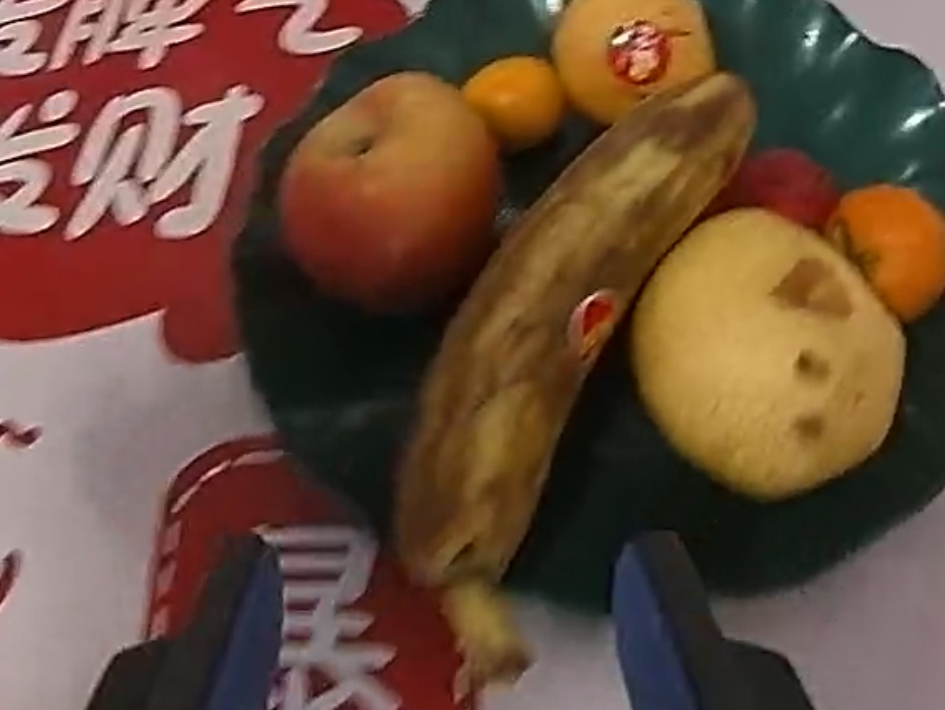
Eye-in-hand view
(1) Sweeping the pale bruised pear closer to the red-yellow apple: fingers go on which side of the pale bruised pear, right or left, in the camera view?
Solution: right
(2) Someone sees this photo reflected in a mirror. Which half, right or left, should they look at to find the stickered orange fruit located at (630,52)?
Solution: left
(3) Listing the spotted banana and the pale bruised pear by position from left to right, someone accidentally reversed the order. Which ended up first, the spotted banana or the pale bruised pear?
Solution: the pale bruised pear
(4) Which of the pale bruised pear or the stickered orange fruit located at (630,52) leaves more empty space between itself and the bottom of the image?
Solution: the stickered orange fruit
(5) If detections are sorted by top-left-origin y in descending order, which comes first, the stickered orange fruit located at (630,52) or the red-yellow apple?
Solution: the red-yellow apple
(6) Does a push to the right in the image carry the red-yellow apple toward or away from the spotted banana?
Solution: toward
